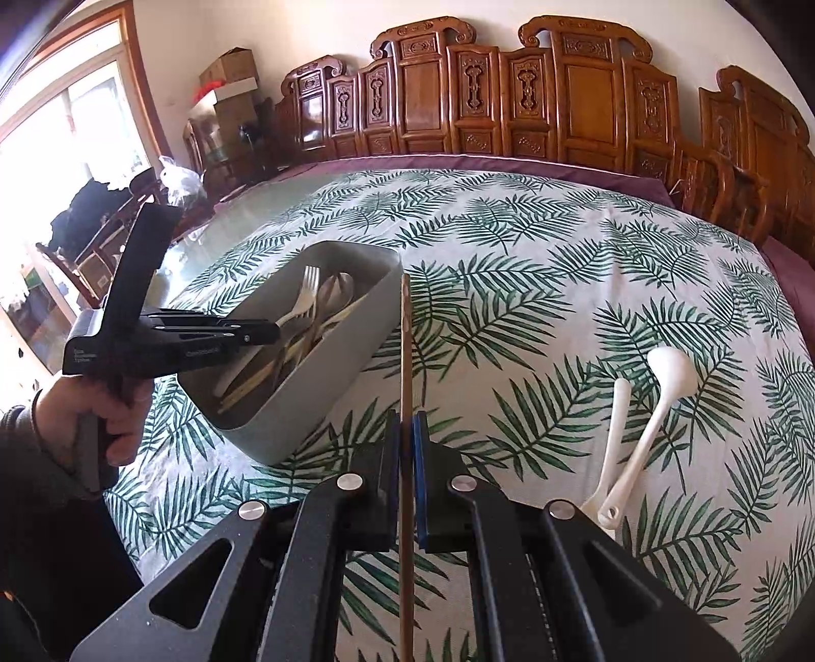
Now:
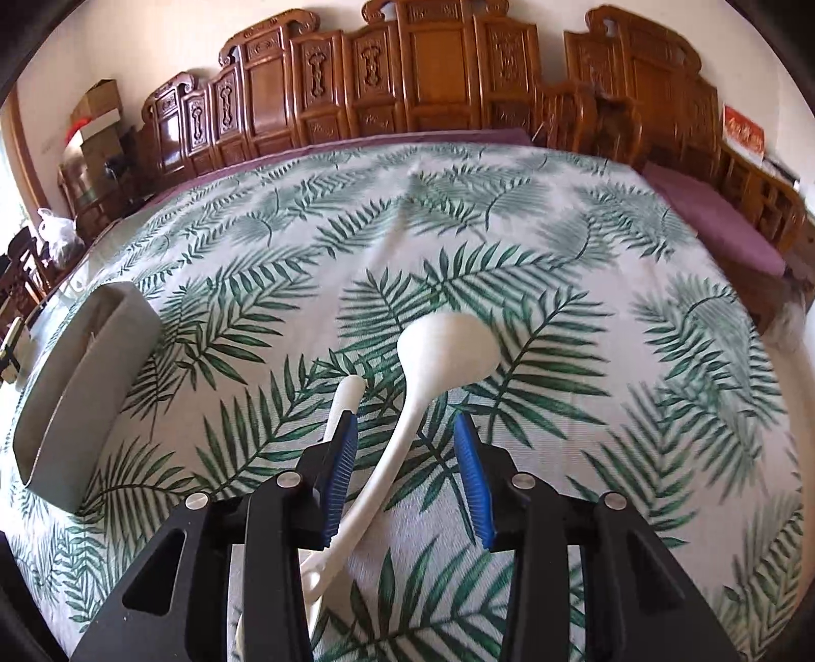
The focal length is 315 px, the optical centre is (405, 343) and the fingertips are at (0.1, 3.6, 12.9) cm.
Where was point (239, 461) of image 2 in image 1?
[539, 430]
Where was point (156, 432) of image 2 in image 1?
[430, 396]
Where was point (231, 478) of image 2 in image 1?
[532, 443]
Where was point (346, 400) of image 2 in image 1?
[624, 395]
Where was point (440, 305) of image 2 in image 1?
[660, 341]
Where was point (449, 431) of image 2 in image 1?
[673, 424]
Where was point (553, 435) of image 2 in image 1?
[719, 437]
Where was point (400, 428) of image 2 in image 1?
[656, 416]
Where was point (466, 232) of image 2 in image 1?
[663, 288]
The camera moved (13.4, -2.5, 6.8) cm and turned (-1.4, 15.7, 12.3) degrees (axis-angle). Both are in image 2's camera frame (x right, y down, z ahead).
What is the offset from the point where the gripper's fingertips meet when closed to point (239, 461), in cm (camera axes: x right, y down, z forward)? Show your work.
Match in image 1: (539, 430)
Lens distortion: too large to triangulate
Depth ≈ 14.4 cm
Right of the camera ≈ -9.0 cm
Down from the camera ≈ 6.4 cm
Offset = (right, down, depth) − fingertips = (-9.0, 6.4, 14.4) − (0.1, 3.6, 12.9) = (-9.1, 2.8, 1.5) cm
If I closed now, would that point be between the fingertips? no
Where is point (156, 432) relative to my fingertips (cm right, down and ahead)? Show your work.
Match in image 1: (430, 396)
Lens distortion: too large to triangulate
Depth ≈ 15.8 cm
Right of the camera ≈ -17.1 cm
Down from the camera ≈ 6.0 cm
Offset = (right, down, depth) − fingertips = (-17.1, 6.0, 15.8) − (0.1, 3.6, 12.9) = (-17.2, 2.4, 2.9) cm
If I closed now, would that point be between the fingertips? no
